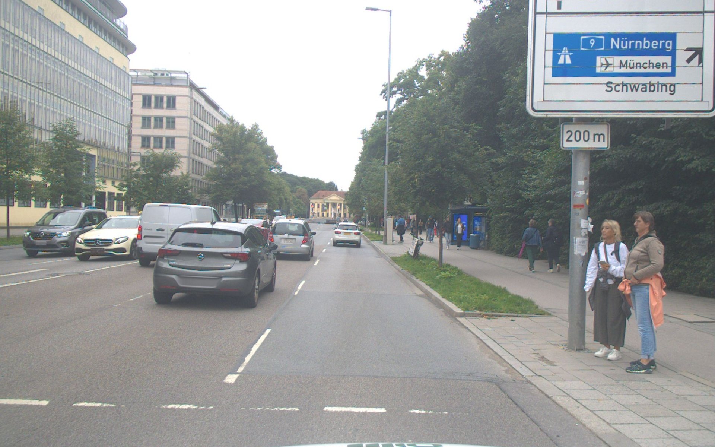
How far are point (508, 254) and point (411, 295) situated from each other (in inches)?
606

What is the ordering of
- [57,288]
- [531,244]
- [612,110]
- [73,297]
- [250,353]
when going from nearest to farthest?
[250,353] < [612,110] < [73,297] < [57,288] < [531,244]

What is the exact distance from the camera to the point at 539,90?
24.9 ft

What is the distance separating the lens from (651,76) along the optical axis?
7468mm

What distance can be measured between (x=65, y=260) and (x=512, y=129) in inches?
782

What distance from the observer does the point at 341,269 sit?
19715 mm

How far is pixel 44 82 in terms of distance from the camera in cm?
4961

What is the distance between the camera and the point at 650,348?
6.76 m

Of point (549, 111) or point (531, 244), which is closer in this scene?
point (549, 111)

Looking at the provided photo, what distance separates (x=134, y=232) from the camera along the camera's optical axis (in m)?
17.0

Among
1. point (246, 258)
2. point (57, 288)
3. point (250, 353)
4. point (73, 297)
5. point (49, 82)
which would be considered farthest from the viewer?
point (49, 82)

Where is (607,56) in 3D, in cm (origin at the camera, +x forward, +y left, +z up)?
(751, -305, 194)

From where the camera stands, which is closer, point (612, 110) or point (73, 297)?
point (612, 110)

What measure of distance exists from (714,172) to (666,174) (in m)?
1.30

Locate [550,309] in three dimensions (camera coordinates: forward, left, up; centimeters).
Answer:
(1099, -342, -157)

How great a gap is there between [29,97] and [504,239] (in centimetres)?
3932

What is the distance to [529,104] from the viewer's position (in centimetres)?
766

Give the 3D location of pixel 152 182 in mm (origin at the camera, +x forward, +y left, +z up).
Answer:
(52512, 18427, 3124)

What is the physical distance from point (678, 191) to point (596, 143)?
777 centimetres

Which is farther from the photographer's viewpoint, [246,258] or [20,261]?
[20,261]

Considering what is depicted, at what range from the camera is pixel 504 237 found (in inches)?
1174

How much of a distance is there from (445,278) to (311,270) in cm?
451

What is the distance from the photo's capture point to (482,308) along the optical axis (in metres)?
10.8
